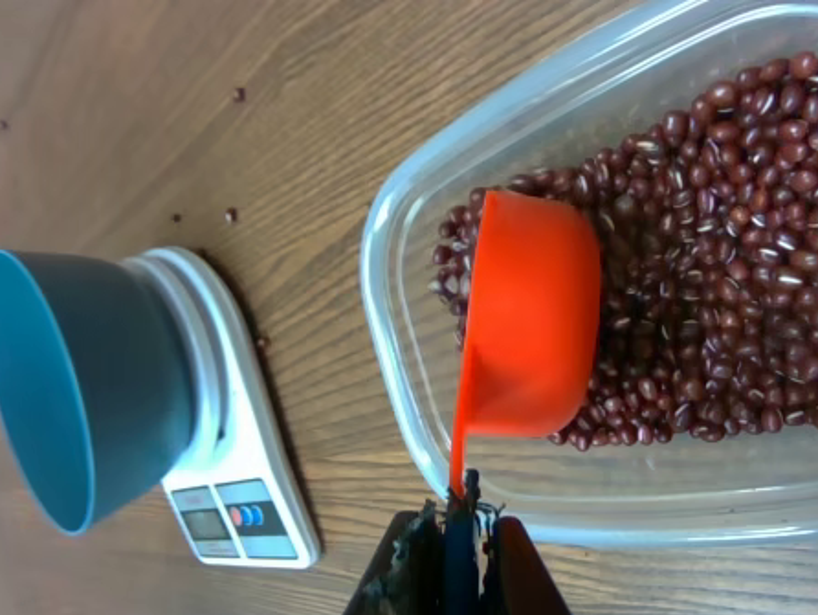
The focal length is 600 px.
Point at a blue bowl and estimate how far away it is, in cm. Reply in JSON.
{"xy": [81, 340], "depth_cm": 28.8}
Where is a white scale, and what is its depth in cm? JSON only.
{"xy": [232, 487], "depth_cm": 37.9}
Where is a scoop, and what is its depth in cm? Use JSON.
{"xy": [532, 314], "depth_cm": 13.0}
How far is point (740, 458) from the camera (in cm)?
19.1
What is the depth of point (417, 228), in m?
0.183
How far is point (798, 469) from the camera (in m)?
0.175
